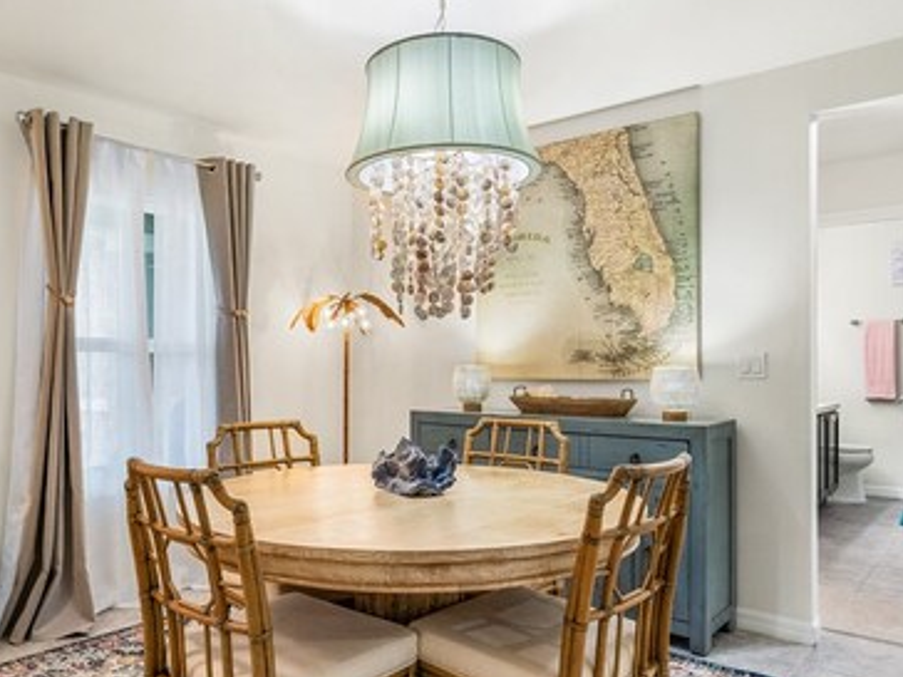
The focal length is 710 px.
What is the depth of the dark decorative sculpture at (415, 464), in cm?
222.3
